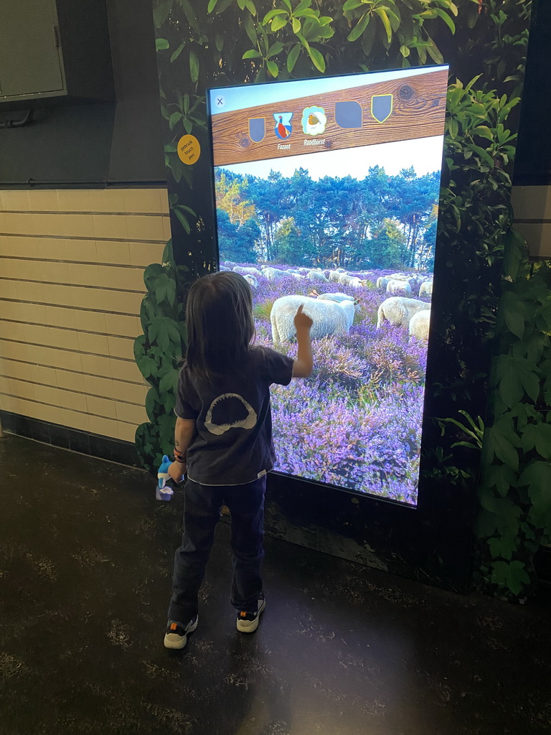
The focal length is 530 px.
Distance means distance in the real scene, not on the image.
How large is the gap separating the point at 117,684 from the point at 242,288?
50.2 inches

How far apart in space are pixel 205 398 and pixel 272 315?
0.60m

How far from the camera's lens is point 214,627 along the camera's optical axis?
1.85 m

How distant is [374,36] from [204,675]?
202cm

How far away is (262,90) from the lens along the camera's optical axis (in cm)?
181

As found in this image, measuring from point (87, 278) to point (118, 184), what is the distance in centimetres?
54

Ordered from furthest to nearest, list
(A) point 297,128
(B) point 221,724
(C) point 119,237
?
1. (C) point 119,237
2. (A) point 297,128
3. (B) point 221,724

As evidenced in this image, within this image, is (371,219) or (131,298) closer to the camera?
(371,219)

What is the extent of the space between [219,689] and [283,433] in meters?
0.93

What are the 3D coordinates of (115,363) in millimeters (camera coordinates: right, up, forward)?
(-855, 21, 2834)

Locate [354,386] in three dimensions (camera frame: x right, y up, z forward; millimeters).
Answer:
(292, -71, 1976)

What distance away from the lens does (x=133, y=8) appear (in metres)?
2.21

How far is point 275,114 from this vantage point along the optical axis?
1816mm

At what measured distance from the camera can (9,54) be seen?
2238 millimetres

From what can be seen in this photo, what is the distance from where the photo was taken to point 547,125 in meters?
1.59

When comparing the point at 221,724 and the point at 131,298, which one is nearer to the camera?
the point at 221,724

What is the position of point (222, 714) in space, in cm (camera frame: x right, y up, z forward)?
(-15, -101, 154)

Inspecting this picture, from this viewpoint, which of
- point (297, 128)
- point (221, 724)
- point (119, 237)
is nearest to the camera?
point (221, 724)

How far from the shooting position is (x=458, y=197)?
1583mm

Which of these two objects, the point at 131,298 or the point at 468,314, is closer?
the point at 468,314

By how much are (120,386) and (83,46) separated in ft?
5.18

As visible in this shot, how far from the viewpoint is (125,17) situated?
2.25m

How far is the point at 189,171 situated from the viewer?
2035mm
